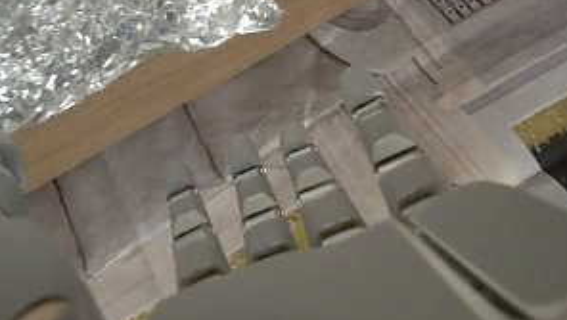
1. What's the depth to the surface at (535, 186)? Use m. Leave out the unit.
0.430
2. What's the depth to the surface at (328, 114)? Use m. Leave out the unit.
0.482
3. What's the depth to the surface at (338, 4)? Use m. Leave out the unit.
0.509
4. What's the depth to the surface at (468, 2)? Use m. Leave out the unit.
0.529
5. What's the depth to the surface at (165, 68)? Use m. Leave out the unit.
0.424
6. What's the depth to the surface at (184, 121)? Use m. Leave out the unit.
0.498
7. The surface at (527, 79) is less than 0.21 m from camera, true? Yes or no?
no
8. How far apart, point to point, are the surface at (338, 4) and the surface at (527, 79)? Use m. Leave out the unit.
0.208
